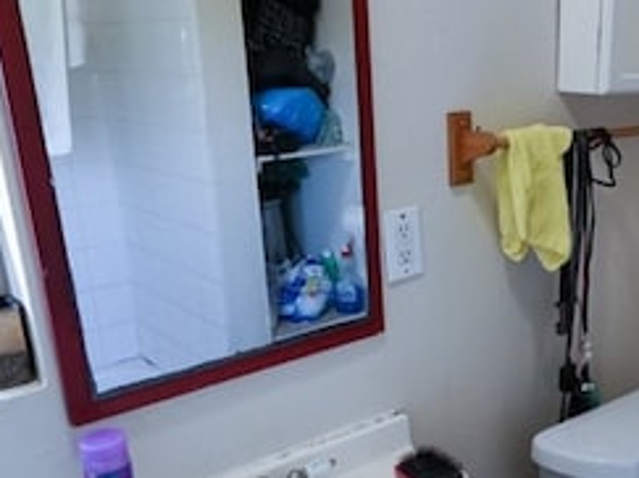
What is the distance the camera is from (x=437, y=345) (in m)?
1.47

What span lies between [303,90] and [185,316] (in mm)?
390

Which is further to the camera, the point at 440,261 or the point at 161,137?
the point at 440,261

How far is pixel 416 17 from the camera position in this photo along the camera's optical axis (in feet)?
4.42

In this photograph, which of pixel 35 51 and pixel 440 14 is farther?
pixel 440 14

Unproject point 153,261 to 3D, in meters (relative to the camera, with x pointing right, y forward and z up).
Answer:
(-0.22, 1.19, -0.04)

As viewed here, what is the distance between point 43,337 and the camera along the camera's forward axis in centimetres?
110

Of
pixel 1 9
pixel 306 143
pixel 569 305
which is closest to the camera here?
pixel 1 9

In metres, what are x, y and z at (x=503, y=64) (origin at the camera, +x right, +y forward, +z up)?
(0.34, 1.45, 0.32)

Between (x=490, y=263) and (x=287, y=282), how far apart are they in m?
0.43

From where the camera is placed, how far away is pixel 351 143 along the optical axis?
1.31 m

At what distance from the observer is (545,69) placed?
1.51m

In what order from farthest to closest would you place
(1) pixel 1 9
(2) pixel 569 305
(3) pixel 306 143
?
(2) pixel 569 305, (3) pixel 306 143, (1) pixel 1 9

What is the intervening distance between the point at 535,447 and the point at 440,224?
1.54 ft

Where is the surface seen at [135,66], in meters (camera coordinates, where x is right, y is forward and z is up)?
(-0.23, 1.16, 0.22)

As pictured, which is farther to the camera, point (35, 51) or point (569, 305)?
point (569, 305)

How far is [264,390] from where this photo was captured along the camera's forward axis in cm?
129

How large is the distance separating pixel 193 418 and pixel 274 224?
32 centimetres

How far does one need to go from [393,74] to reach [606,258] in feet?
2.33

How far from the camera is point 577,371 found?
5.38 feet

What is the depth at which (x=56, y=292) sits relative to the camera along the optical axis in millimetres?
1096

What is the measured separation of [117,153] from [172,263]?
0.17 metres

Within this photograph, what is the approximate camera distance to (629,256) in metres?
1.76
